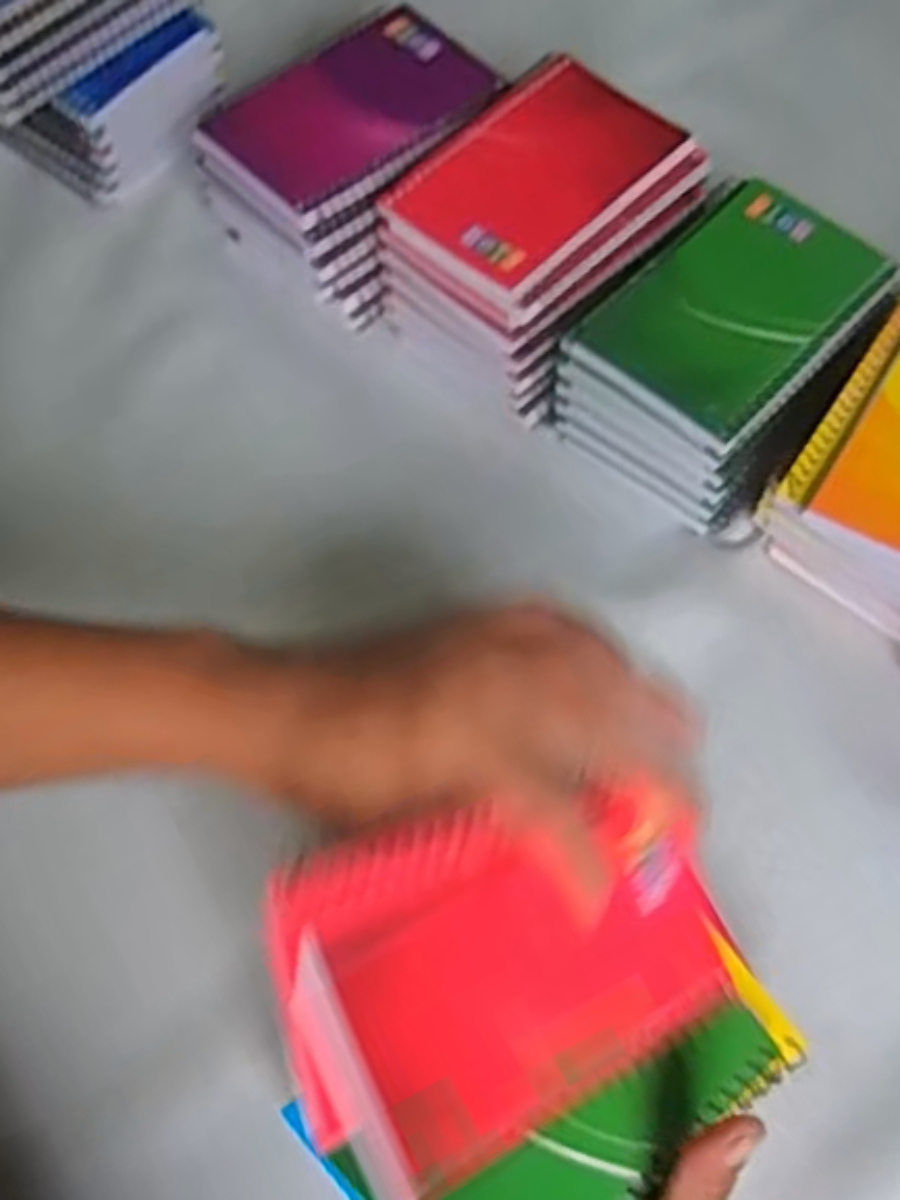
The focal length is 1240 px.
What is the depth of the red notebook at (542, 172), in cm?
56.1
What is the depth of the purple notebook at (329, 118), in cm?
58.4
